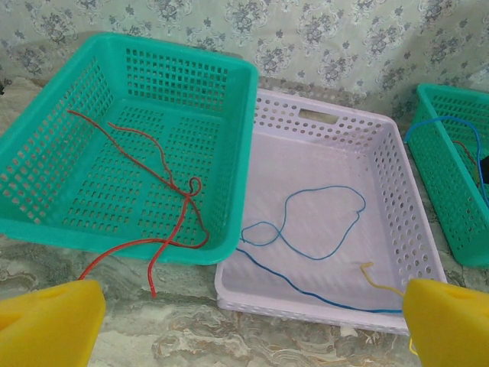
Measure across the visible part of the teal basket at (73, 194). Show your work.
True span ≈ 26.1 cm
Edge pixels: (9, 129), (248, 162)
Span in pixels = √((248 − 9)² + (162 − 129)²) = 241 px
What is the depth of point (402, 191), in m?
0.433
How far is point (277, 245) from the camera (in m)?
0.410
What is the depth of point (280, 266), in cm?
39.2
